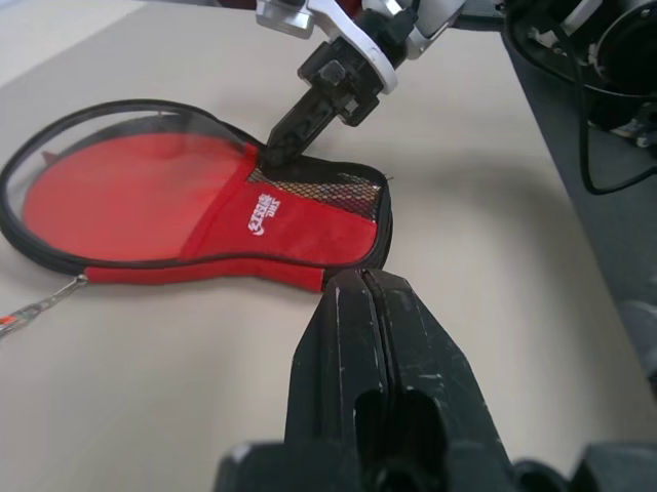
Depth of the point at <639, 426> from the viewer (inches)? It's 7.9 inches away.
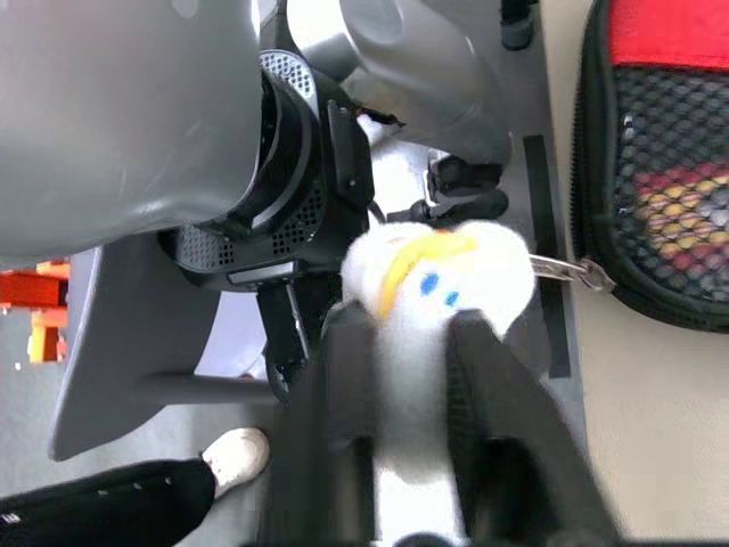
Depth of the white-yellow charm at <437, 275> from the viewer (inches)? It's 3.5 inches away.
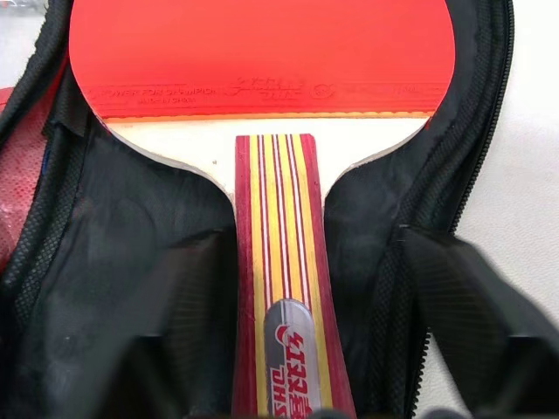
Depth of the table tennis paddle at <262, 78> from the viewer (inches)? It's 4.7 inches away.
